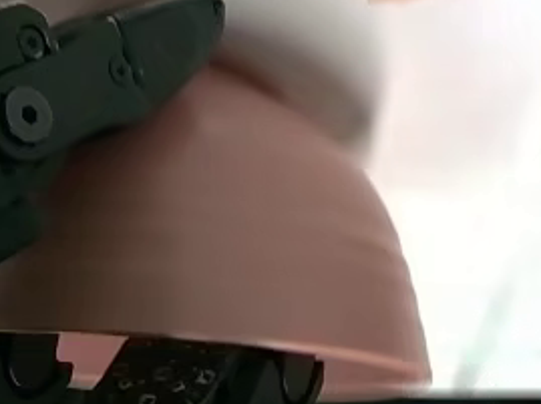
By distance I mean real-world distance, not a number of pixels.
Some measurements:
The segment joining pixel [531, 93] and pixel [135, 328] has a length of 11.1 cm.
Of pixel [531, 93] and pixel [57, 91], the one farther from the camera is pixel [531, 93].
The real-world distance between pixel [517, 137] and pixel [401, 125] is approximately 2.9 cm.
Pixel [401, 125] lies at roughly 20.1 cm from the camera.
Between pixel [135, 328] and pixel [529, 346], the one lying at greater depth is pixel [529, 346].
